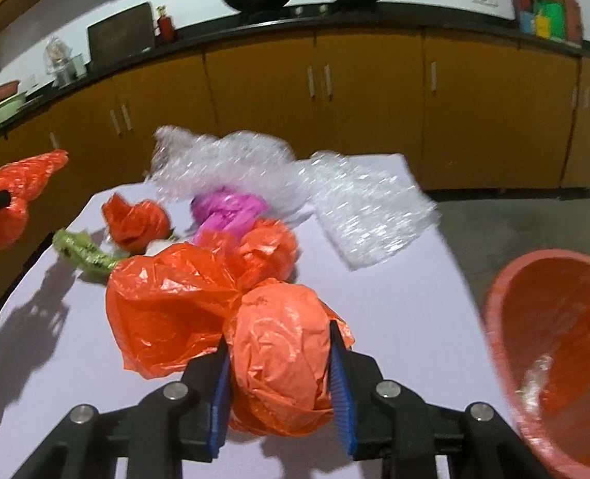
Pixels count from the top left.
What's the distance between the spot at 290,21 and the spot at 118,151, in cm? 85.2cm
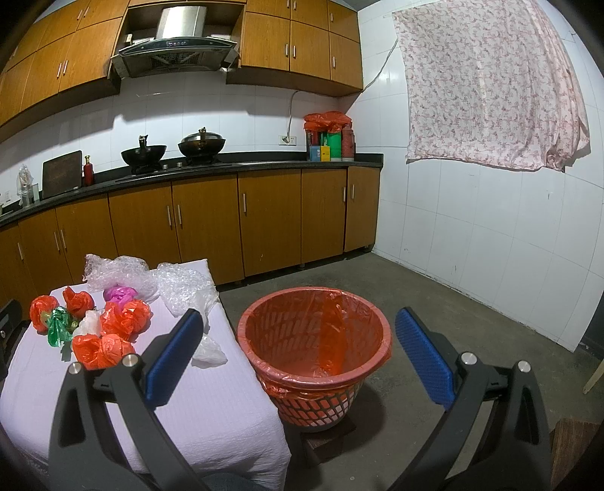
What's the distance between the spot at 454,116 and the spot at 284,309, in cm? 157.3cm
